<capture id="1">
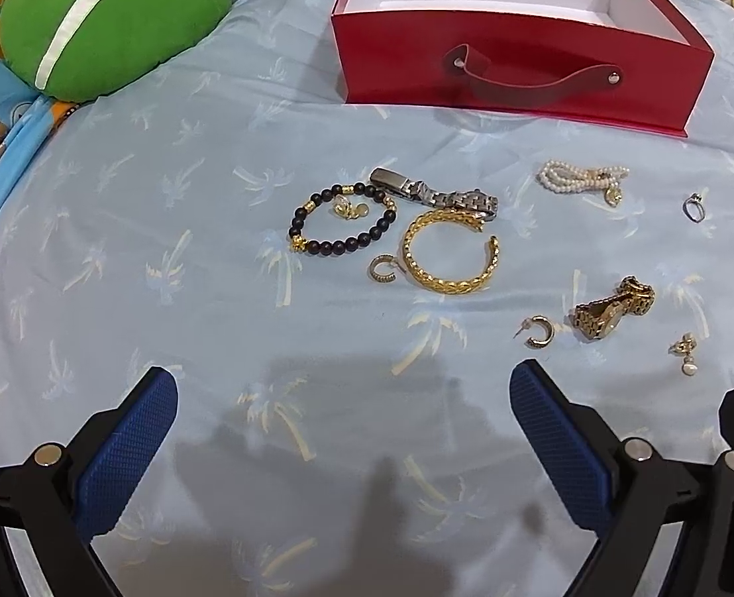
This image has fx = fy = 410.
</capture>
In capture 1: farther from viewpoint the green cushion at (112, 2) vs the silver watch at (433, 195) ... green cushion
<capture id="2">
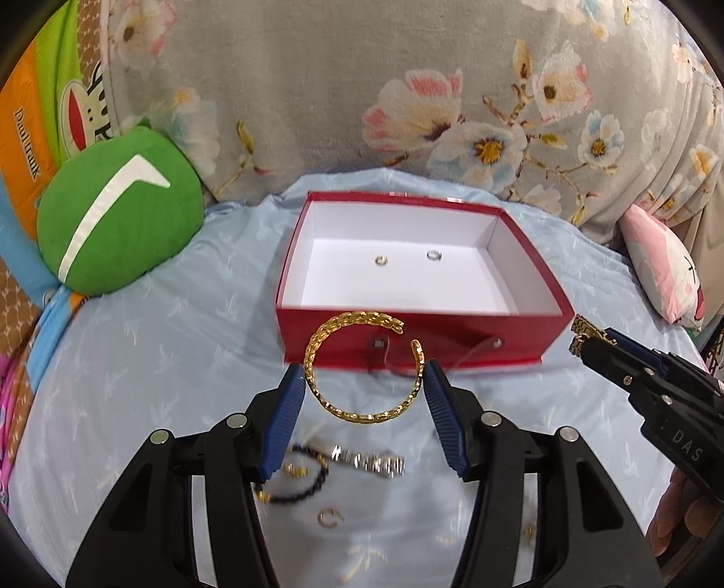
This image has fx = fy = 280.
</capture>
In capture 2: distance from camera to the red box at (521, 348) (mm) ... 286
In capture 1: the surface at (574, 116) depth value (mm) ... 290
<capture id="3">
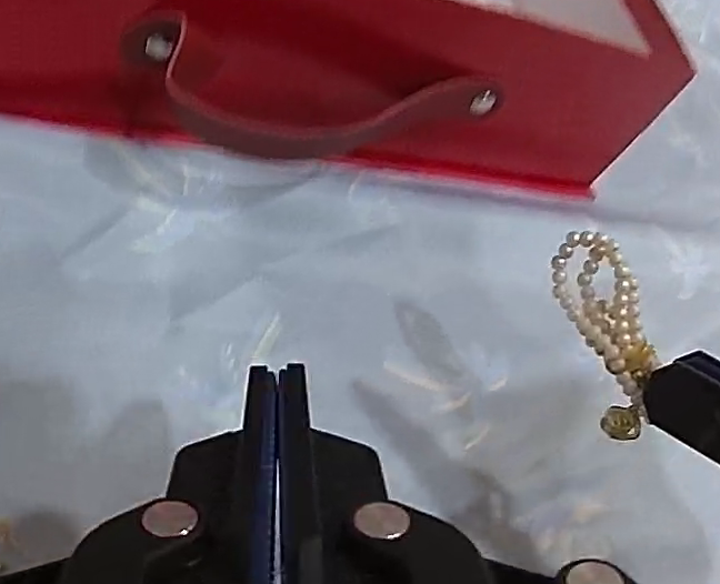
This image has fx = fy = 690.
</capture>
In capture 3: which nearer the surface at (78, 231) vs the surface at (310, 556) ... surface at (310, 556)
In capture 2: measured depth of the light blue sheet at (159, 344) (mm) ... 286
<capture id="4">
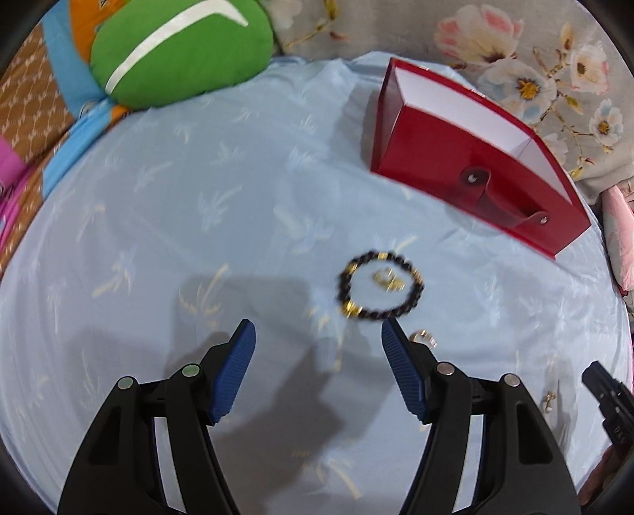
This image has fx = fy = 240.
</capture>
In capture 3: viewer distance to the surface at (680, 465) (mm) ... 271
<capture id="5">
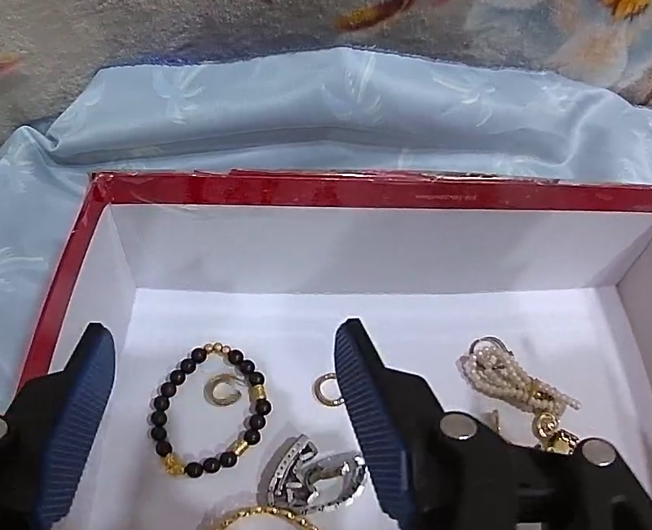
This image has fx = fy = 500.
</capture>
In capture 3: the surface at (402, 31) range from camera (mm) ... 228
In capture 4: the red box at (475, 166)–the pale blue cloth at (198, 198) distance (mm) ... 264
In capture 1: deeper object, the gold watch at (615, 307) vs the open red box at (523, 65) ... open red box
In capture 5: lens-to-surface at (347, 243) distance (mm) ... 247
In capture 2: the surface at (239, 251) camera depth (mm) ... 412
